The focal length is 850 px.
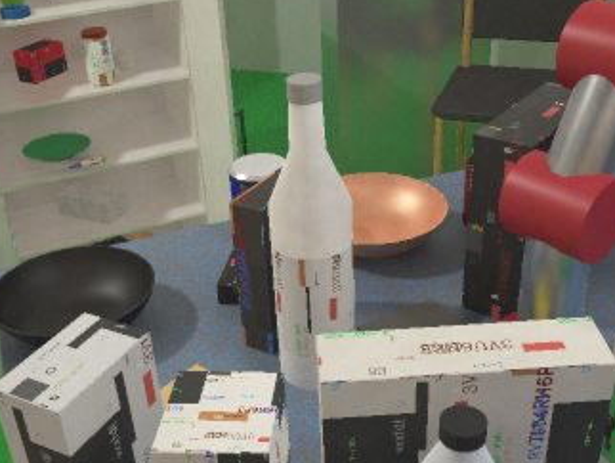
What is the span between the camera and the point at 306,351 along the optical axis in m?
0.800

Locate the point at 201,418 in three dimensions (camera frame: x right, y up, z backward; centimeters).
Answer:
(-6.5, -11.4, -51.0)

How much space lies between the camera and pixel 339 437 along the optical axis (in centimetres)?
61.2

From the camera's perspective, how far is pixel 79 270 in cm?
99.3

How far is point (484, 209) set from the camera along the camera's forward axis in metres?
0.864

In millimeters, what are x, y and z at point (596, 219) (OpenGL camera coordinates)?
(244, 10, -716)

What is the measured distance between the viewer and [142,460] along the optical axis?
63.8cm

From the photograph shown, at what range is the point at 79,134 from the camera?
2.465 m

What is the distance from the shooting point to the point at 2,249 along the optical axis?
7.307ft

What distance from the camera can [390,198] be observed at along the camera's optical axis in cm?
112.8

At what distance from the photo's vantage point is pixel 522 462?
63.3 centimetres
